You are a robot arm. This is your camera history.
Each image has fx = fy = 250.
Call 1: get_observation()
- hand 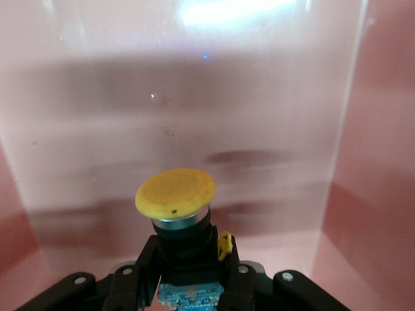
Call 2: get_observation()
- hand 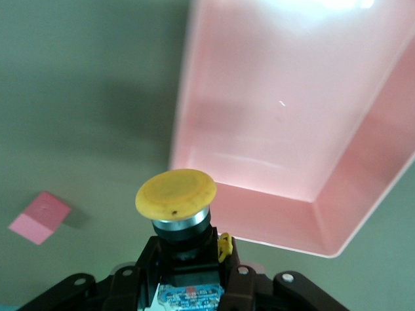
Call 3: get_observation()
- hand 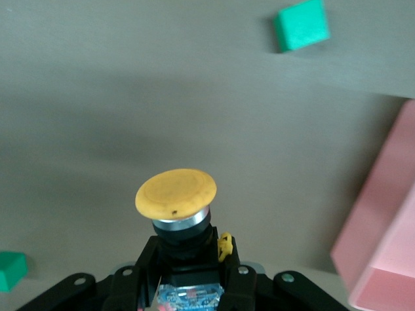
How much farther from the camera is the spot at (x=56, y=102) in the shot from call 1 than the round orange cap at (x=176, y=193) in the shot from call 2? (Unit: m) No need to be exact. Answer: 0.04 meters
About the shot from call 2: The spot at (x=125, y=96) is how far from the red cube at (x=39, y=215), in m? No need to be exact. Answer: 0.27 meters
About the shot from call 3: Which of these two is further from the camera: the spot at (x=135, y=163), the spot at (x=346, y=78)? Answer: The spot at (x=135, y=163)
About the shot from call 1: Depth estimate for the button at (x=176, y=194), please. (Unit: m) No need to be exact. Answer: 0.12 meters
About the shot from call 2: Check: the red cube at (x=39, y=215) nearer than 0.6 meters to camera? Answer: Yes
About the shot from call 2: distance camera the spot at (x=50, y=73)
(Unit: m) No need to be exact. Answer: 0.35 meters
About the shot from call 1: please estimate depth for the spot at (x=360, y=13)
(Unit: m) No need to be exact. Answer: 0.13 meters
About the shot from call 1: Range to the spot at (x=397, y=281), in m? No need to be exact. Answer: 0.11 meters
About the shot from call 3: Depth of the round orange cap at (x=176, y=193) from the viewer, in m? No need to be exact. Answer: 0.12 meters
